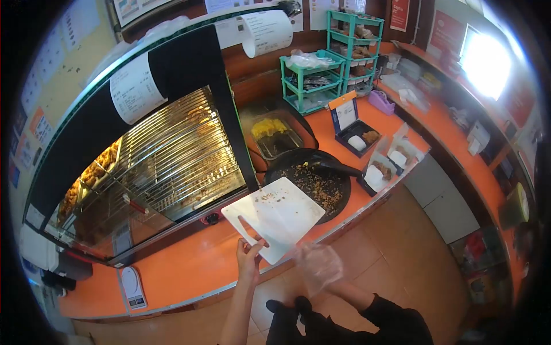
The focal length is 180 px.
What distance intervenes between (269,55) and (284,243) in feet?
3.017

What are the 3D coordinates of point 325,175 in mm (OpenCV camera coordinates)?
(200, -13, 736)

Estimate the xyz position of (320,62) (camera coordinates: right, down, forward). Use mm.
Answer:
(198, -546, 683)

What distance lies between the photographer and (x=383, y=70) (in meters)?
0.993

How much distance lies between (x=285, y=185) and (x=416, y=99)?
3.780ft

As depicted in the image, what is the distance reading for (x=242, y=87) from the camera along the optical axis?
845 mm

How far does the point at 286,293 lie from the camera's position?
49.67 inches

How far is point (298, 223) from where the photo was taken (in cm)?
53.6

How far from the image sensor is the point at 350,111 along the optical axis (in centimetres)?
85.2

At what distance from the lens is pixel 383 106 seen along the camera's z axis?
0.968m

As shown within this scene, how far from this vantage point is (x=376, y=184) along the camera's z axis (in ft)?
2.242

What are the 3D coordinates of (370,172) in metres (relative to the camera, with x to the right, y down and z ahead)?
(0.405, -0.027, 0.704)

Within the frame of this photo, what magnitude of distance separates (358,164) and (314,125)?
31.3cm

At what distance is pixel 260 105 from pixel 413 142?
3.046 ft

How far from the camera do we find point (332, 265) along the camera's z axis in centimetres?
35.6

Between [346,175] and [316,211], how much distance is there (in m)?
0.204

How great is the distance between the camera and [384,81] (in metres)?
1.004
